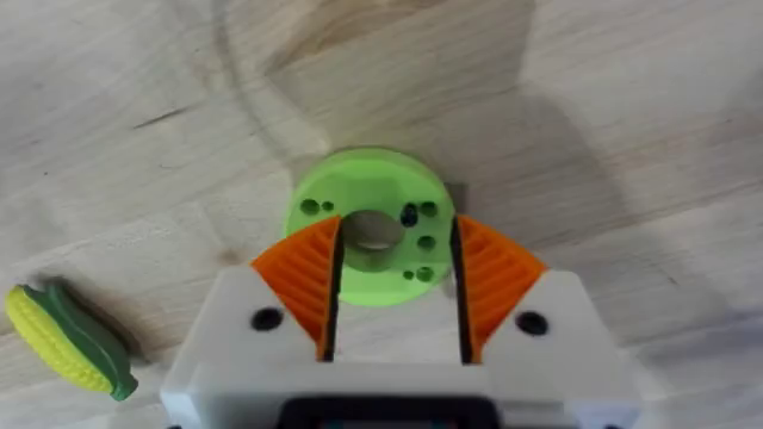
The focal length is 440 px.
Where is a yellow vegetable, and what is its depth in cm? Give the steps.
Location: (66, 340)
Endpoints: (14, 286), (135, 388)
Apparent size = sqrt((135 - 14)^2 + (388 - 286)^2) = 158 px
Actual size ≈ 9.5 cm
Depth = focal length * actual size / apparent size = 440 * 9.5 / 158 = 26.5 cm
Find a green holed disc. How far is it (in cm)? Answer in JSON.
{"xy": [371, 179], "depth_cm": 20.4}
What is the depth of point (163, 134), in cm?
22.0
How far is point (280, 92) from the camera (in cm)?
20.7
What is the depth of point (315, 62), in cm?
19.9
